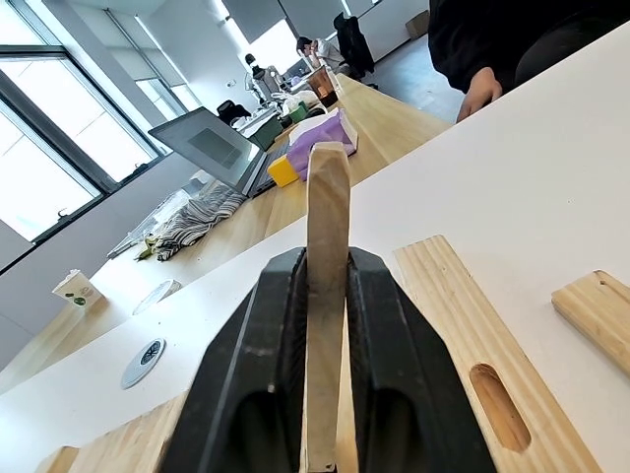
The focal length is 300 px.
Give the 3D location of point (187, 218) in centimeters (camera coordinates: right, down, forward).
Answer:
(-31.7, -6.7, 71.0)

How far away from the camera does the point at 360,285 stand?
7.8 centimetres

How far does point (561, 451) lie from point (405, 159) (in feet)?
1.033

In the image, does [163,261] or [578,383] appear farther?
[163,261]

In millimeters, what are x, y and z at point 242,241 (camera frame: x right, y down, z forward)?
(-136, -8, 517)

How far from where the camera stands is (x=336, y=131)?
540mm

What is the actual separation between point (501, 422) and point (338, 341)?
7.4 cm

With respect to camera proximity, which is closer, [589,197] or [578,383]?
[578,383]

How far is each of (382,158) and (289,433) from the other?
0.471 metres

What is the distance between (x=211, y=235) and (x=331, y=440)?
0.612 meters

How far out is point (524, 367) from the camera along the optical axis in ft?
0.395

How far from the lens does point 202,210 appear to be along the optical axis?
0.721 m

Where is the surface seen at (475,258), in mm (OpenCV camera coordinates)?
(98, 8, 190)

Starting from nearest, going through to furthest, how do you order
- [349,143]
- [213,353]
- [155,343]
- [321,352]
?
[213,353] → [321,352] → [155,343] → [349,143]

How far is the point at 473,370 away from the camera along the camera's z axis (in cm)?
13.1

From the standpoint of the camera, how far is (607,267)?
0.142 meters

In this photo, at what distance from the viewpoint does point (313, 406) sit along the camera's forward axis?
0.105 meters

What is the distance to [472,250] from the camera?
0.645 feet

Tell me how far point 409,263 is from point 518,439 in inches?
4.25

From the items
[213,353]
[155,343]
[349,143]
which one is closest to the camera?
[213,353]

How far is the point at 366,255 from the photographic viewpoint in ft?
0.301

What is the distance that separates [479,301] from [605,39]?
37.9cm

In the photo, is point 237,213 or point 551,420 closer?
point 551,420
